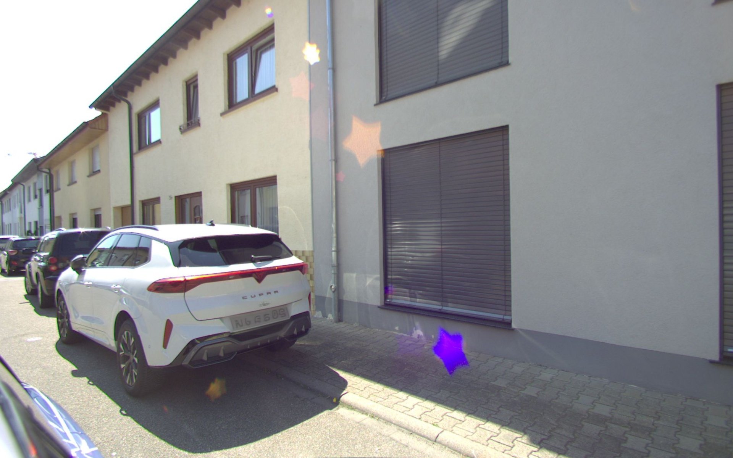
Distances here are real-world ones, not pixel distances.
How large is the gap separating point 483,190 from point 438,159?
0.74 meters

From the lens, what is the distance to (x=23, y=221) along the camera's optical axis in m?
36.8

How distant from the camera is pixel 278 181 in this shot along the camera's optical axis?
23.4ft

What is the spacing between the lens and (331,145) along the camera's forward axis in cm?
595

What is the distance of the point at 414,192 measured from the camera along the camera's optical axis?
202 inches

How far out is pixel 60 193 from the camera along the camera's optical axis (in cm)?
2213

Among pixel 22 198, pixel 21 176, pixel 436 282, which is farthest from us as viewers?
pixel 22 198

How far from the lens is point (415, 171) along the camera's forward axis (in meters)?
5.13

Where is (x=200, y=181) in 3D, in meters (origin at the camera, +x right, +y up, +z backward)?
(-3.96, 1.11, -9.40)

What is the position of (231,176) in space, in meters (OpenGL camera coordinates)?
(-2.81, 1.08, -8.28)

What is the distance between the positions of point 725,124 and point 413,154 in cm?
308

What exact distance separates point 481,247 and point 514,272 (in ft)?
1.50

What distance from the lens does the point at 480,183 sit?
14.9 feet

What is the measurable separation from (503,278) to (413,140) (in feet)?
6.74

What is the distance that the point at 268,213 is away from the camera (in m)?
8.34

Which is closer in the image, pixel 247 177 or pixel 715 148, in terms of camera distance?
pixel 715 148

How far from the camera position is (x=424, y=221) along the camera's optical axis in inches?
201

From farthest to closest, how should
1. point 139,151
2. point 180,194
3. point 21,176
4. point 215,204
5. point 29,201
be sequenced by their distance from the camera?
point 29,201 > point 21,176 > point 139,151 > point 180,194 > point 215,204

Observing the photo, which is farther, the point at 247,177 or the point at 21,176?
the point at 21,176

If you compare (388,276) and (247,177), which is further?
(247,177)

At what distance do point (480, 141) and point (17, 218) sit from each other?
151 feet

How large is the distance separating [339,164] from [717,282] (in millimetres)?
4610

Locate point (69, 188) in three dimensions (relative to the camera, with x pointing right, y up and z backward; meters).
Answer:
(-15.47, 2.04, -20.25)
